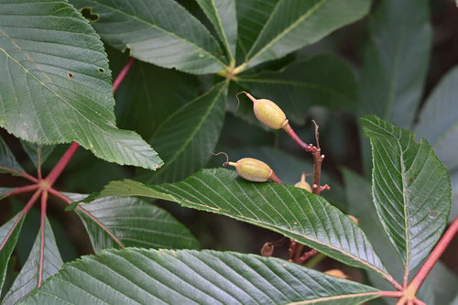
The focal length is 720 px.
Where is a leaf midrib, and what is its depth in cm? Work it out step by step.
Pixel: (272, 226)
Edges: (151, 186), (389, 276)
Span in the image = sqrt((389 - 151)**2 + (276 - 186)**2) = 254 px
Real span ~ 9.8 cm
Distance = focal length * real span / span in the image = 720 * 9.8 / 254 = 27.8 cm
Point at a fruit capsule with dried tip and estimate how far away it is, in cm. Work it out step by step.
Pixel: (267, 113)
Edges: (242, 92), (284, 125)
Span in the image = sqrt((284 - 242)**2 + (125 - 92)**2) = 53 px
Real span ~ 2.3 cm
Distance = focal length * real span / span in the image = 720 * 2.3 / 53 = 31.2 cm
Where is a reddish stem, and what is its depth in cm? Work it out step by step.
Pixel: (76, 145)
Edges: (49, 185), (134, 58)
Span in the image = sqrt((134 - 49)**2 + (185 - 58)**2) = 153 px
Real span ~ 6.7 cm
Distance = focal length * real span / span in the image = 720 * 6.7 / 153 = 31.5 cm
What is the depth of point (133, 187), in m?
0.28
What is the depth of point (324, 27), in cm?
36.9
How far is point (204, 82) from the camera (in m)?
0.39
